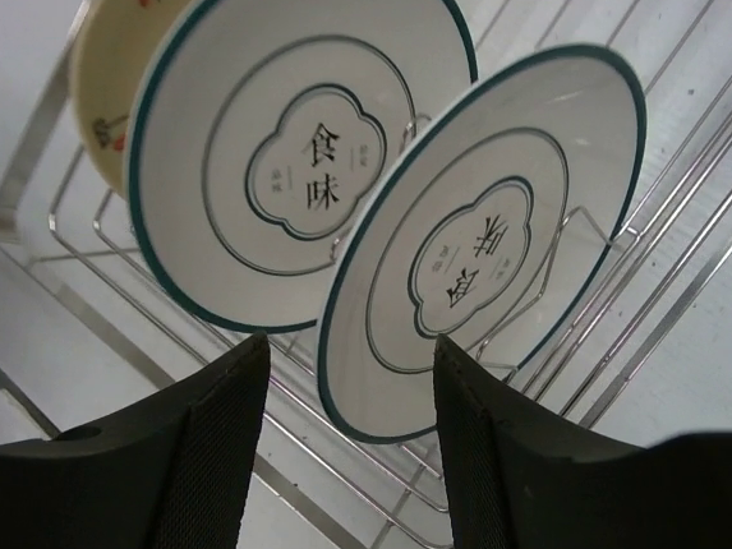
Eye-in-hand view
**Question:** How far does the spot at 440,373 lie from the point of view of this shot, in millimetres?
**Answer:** 128 millimetres

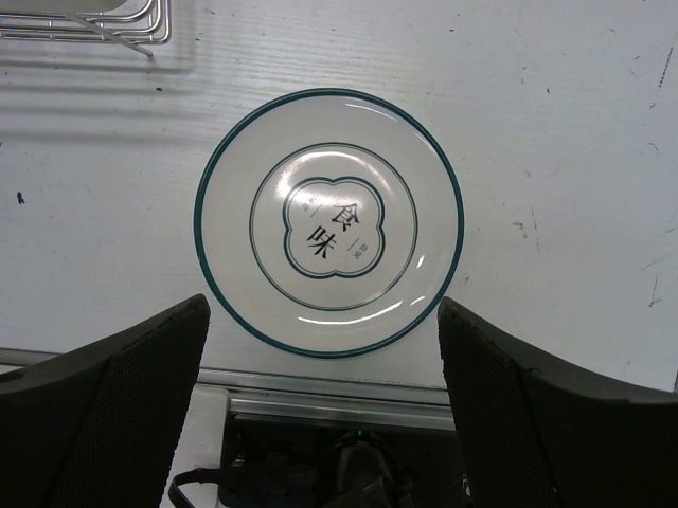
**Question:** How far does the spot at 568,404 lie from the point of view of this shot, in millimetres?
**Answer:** 65 millimetres

